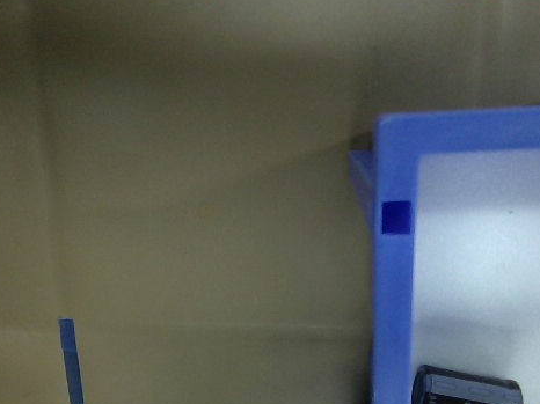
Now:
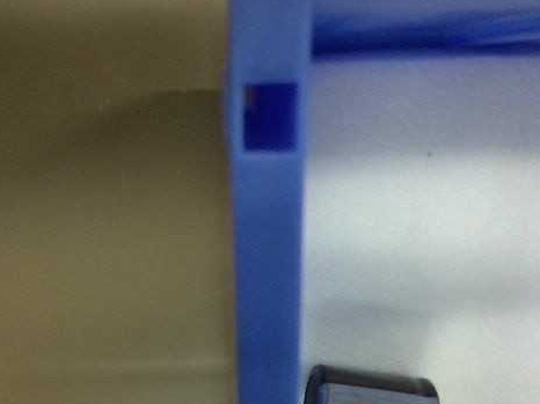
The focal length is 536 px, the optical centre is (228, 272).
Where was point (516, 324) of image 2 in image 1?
out of view
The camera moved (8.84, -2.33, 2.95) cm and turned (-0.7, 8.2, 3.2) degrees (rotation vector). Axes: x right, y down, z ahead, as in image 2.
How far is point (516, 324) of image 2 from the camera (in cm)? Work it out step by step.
In image 1: out of view, so can't triangulate
Depth by eye ≈ 28.3 cm
